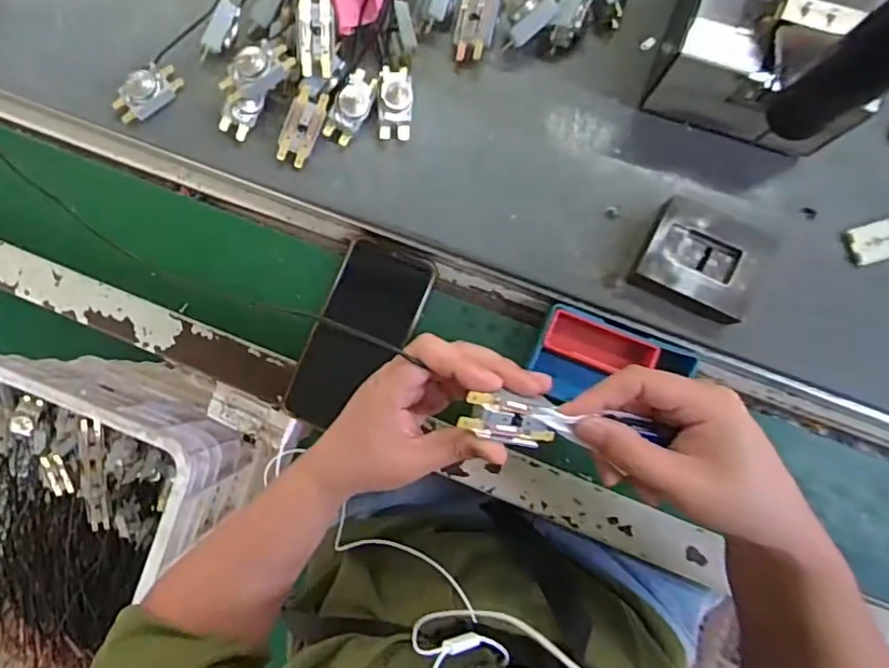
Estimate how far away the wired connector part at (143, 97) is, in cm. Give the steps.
Edge pixels: (116, 112), (174, 69)
Real size ≈ 6.1 cm
Size in the image = √((174 - 116)² + (112 - 69)²) = 72 px
Focal length ≈ 600 px
Depth = focal length × real size / size in the image = 600 × 6.1 / 72 = 50.8 cm
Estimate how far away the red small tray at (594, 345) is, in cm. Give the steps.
Edge pixels: (547, 325), (655, 368)
Real size ≈ 9.1 cm
Size in the image = √((655 - 547)² + (368 - 325)²) = 116 px
Depth = focal length × real size / size in the image = 600 × 9.1 / 116 = 47.1 cm
